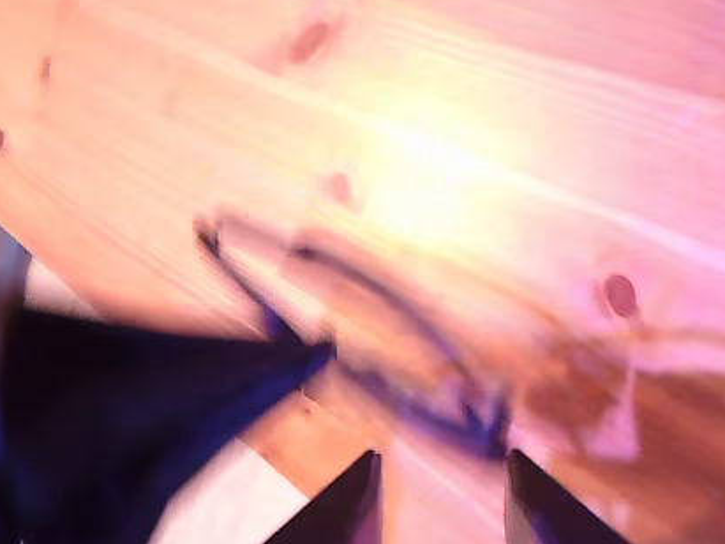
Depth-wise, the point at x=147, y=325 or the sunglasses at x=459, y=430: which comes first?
the point at x=147, y=325
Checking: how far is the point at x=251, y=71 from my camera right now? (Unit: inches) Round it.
18 in
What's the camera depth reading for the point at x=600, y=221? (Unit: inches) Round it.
12 in
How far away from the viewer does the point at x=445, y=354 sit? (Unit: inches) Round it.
13 in
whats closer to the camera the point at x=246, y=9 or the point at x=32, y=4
the point at x=246, y=9
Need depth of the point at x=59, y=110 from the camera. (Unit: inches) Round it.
24 in
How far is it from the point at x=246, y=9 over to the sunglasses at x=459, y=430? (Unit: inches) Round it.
11 in
